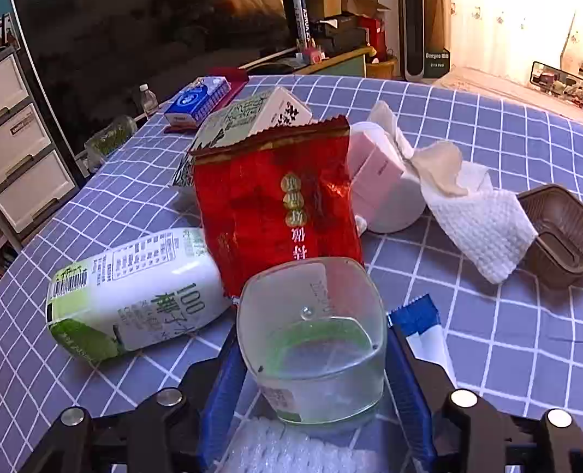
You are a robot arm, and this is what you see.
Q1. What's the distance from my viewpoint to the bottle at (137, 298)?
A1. approx. 15.5 cm

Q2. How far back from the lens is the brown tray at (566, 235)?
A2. approx. 17.7 cm

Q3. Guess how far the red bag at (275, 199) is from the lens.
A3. approx. 15.5 cm

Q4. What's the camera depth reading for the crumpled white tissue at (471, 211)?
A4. approx. 17.6 cm

